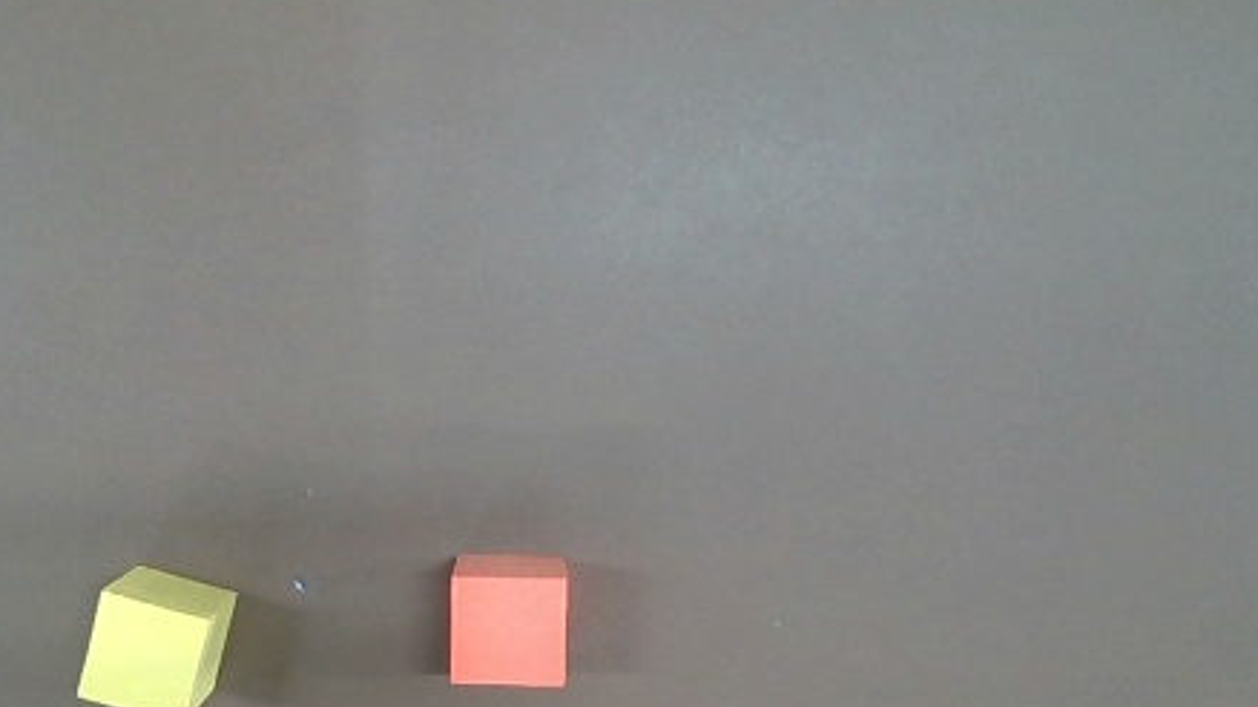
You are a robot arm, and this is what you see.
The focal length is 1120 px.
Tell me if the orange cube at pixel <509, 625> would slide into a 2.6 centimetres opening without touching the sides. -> No
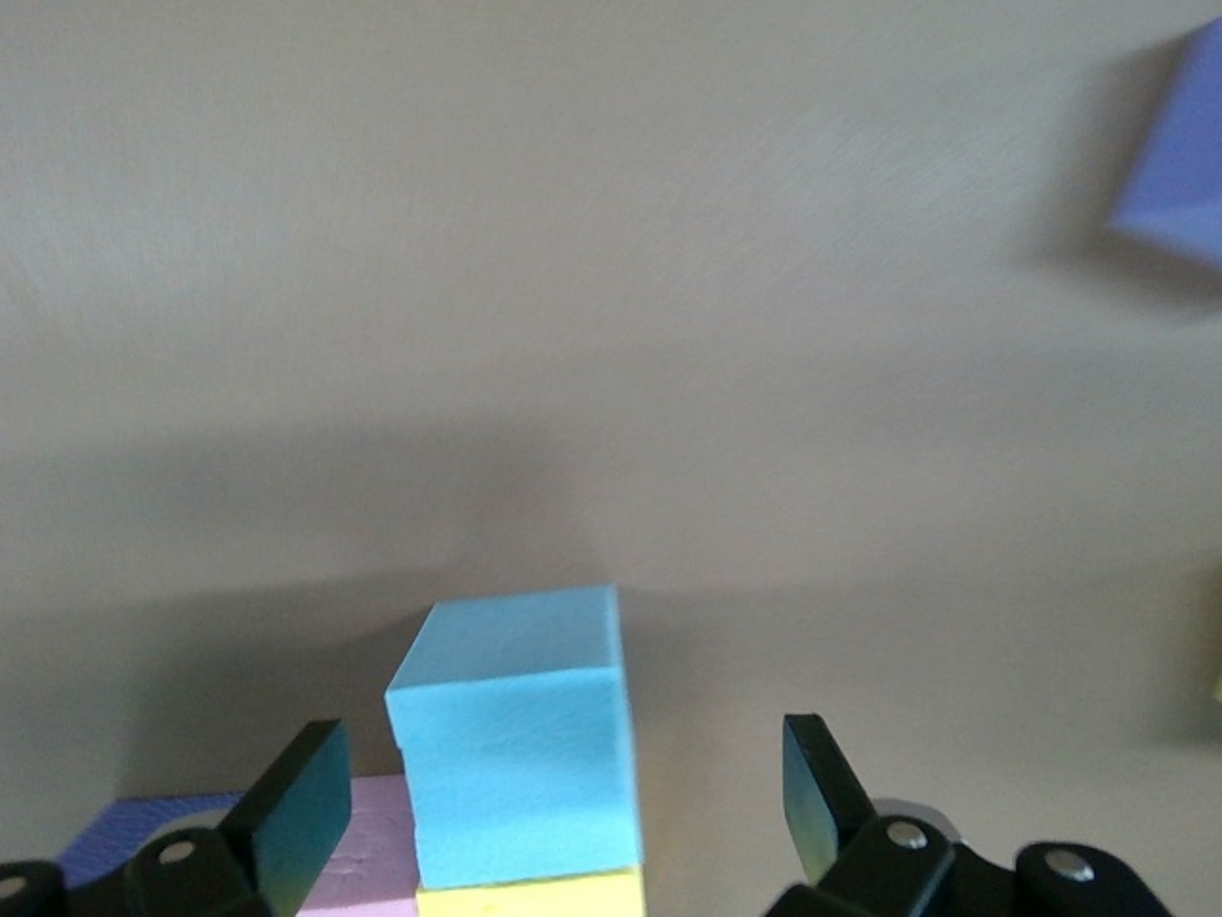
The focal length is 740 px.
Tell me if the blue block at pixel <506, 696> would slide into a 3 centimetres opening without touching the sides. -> No
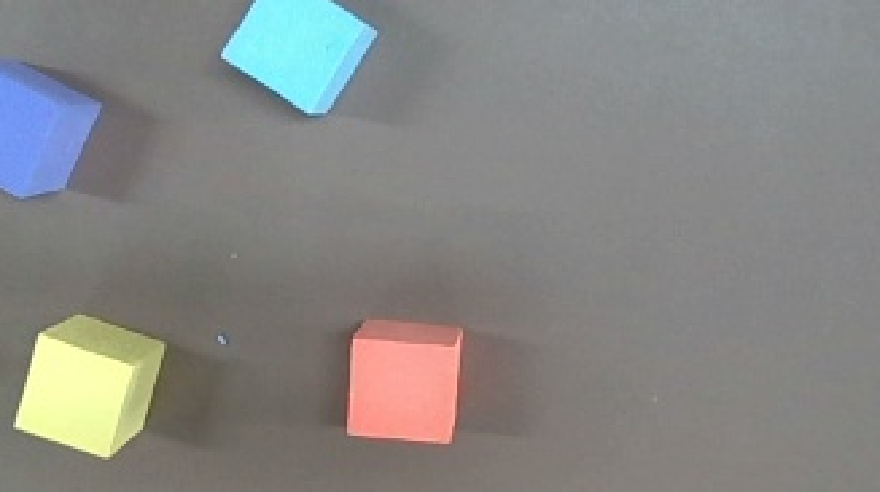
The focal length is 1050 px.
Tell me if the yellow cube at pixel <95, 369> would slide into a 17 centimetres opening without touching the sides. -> Yes
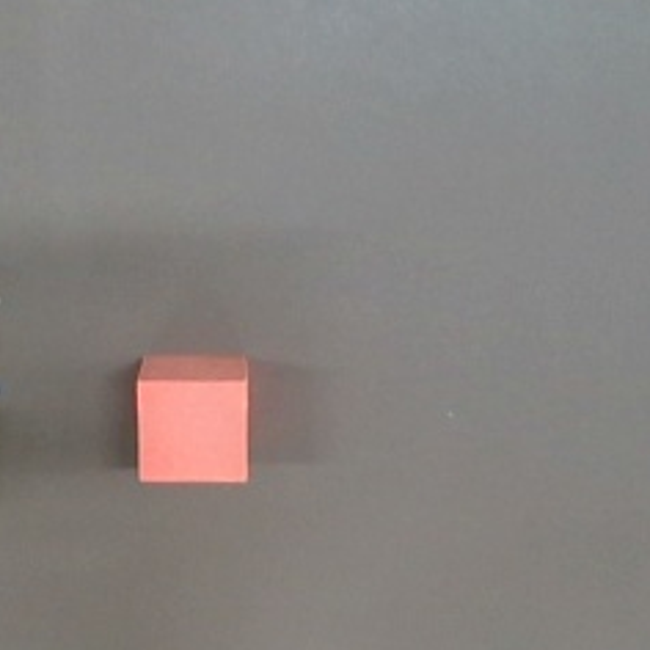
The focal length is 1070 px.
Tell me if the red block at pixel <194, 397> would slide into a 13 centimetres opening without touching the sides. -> Yes
